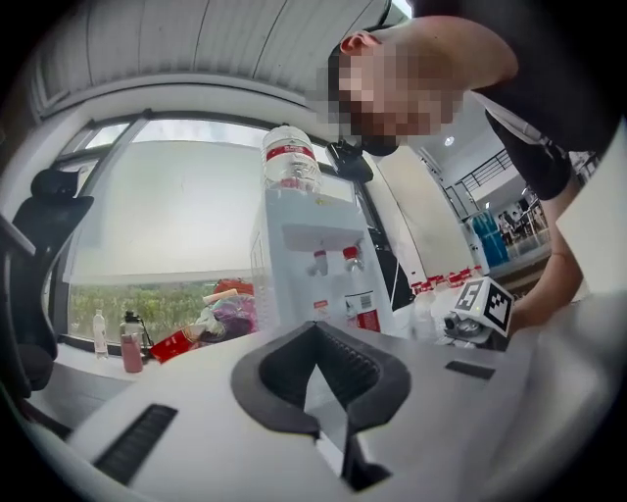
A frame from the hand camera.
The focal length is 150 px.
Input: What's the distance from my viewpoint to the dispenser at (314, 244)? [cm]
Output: 31.5 centimeters
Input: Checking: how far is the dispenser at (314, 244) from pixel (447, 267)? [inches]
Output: 47.8 inches
